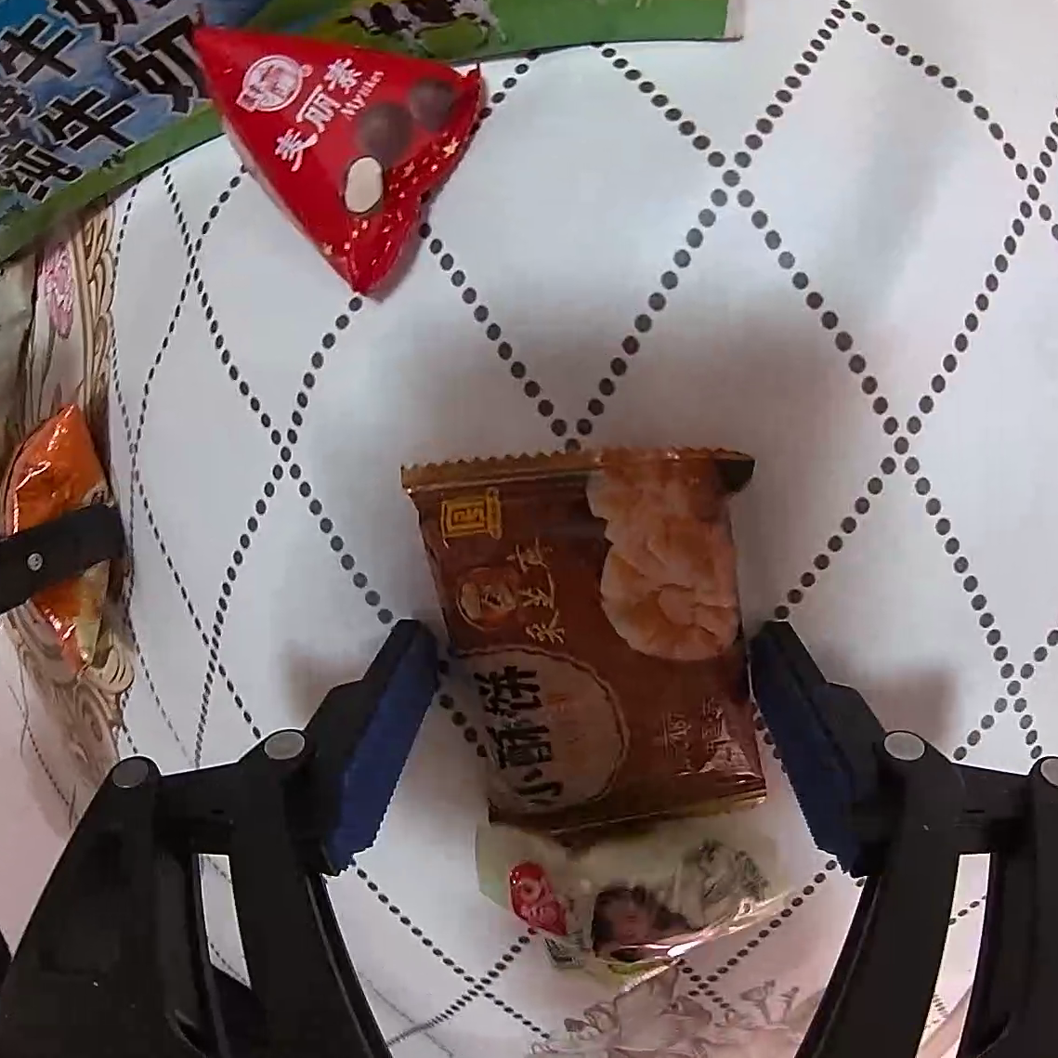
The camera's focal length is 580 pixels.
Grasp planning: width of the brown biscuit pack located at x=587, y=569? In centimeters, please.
5.5 centimeters
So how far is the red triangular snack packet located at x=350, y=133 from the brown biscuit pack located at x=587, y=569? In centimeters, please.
10.9 centimeters
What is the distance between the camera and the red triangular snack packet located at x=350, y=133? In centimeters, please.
10.6 centimeters
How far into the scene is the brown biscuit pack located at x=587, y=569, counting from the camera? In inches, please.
4.1 inches
